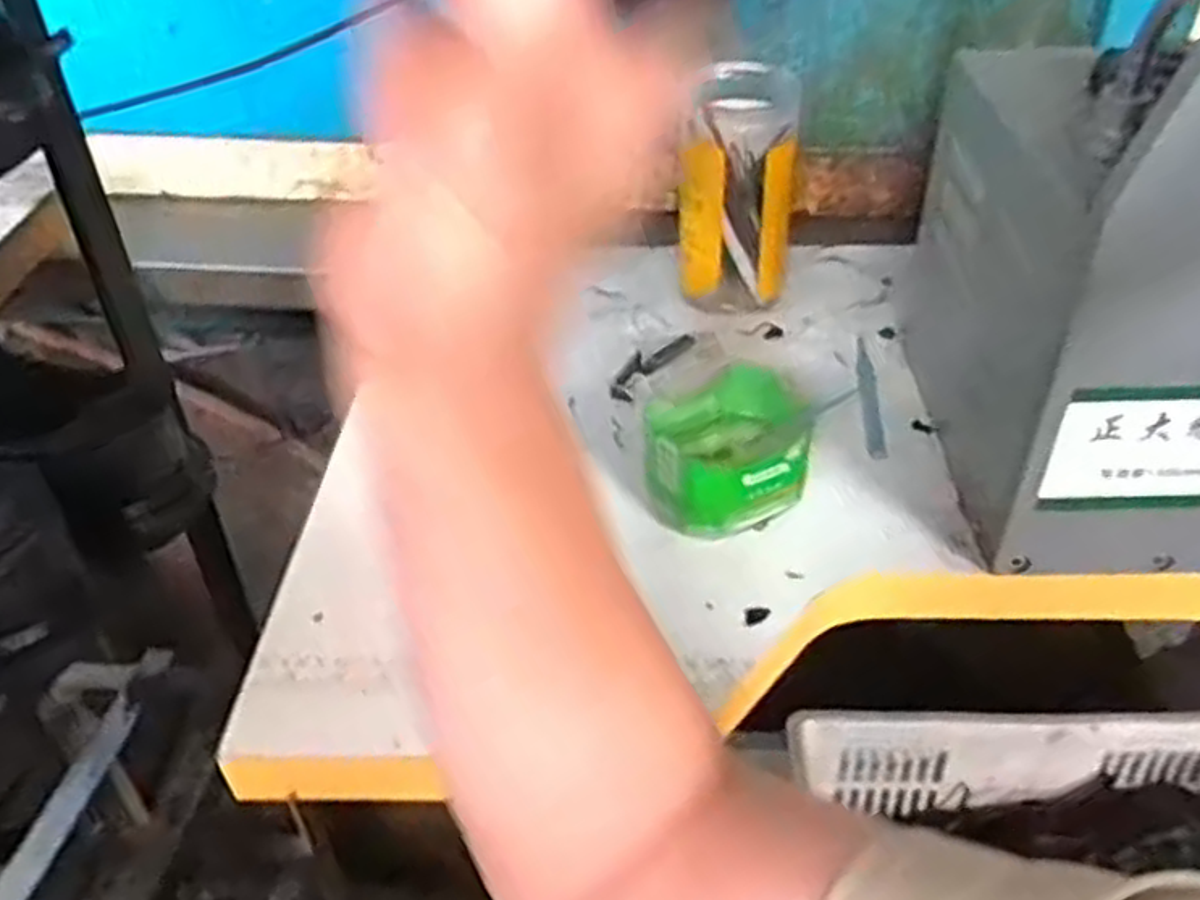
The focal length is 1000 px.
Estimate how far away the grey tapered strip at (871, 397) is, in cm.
71.1
